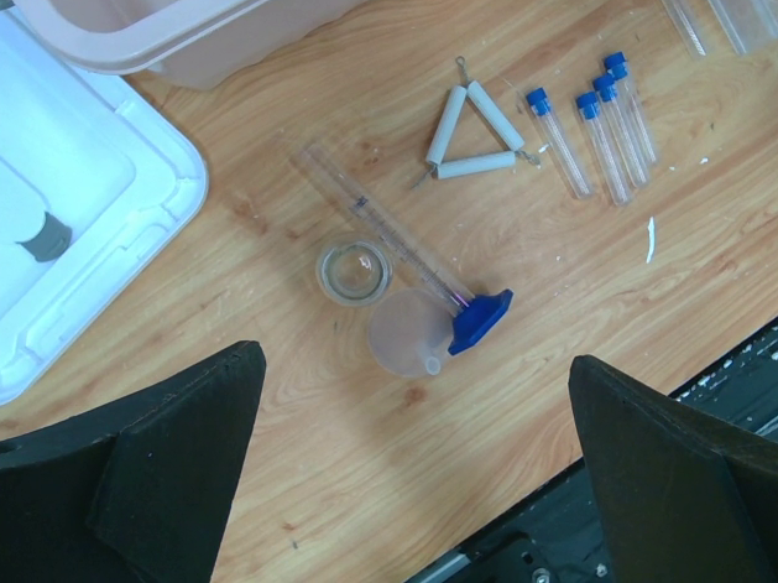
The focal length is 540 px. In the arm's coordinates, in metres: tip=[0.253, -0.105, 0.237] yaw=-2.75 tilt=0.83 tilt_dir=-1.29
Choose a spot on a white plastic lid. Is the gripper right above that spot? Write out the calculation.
White plastic lid: at (37, 159)
Going straight down, the gripper lands at: (378, 300)
Offset right in the image ≈ -0.217 m
Offset up in the image ≈ 0.087 m
Image right, in the arm's axes = (cos(yaw), sin(yaw)) = (cos(-2.75), sin(-2.75)) = (-0.924, -0.382)
Image up, in the arm's axes = (-sin(yaw), cos(yaw)) = (0.382, -0.924)
Move = offset right × image right + offset up × image up = -0.217 × (-0.924, -0.382) + 0.087 × (0.382, -0.924) = (0.234, 0.003) m
Target = tip + move = (0.253, -0.105) + (0.234, 0.003) = (0.487, -0.102) m
Distance to move = √(0.234² + 0.003²) = 0.234 m
Lined up (within 0.02 m)? 0.234 ≥ 0.02, so no
